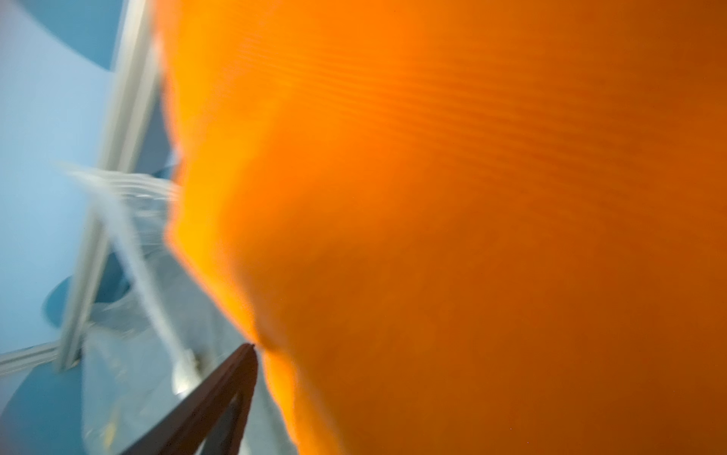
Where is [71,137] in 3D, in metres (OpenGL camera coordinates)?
(-0.370, 0.095, -0.322)

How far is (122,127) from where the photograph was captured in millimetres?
299

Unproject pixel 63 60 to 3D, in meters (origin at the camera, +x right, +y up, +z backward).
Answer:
(-0.313, 0.153, -0.265)

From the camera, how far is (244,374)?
0.286 feet

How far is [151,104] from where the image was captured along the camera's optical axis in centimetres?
29.0

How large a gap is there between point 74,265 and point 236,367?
0.638m

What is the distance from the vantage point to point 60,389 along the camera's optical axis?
0.616 meters

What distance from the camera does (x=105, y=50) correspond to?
27.3 cm

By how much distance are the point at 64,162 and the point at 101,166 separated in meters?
0.059

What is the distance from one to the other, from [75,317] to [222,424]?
2.416ft

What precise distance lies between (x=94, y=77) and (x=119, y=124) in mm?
51

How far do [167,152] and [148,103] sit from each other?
0.388ft

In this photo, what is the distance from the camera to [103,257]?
1.443 ft

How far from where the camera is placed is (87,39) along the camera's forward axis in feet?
0.856

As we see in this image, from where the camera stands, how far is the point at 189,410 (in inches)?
2.58

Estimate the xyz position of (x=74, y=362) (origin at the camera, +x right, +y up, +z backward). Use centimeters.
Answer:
(-73.5, -34.1, -64.8)

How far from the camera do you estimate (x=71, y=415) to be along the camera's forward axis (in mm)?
609

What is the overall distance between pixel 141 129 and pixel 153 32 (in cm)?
11.2
